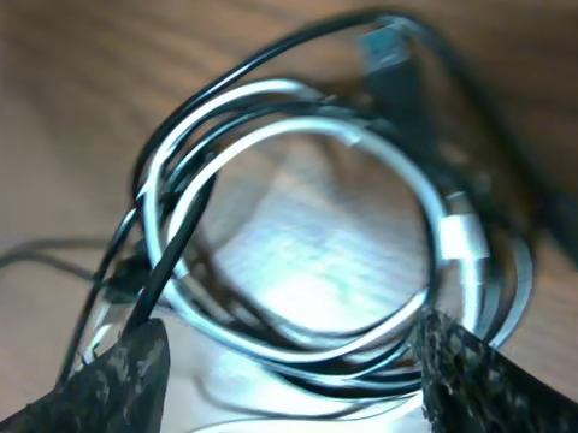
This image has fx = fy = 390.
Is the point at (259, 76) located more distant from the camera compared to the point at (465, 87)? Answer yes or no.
Yes.
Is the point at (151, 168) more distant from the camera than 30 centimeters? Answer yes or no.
No.
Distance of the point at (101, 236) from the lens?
Approximately 18.7 centimeters.
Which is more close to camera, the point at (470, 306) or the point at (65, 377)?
The point at (470, 306) is closer.
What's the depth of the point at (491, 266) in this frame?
It's about 12.8 centimeters away.
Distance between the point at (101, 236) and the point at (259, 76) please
Around 11.0 centimeters, point to point.
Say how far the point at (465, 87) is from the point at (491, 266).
Just about 5.8 centimeters.
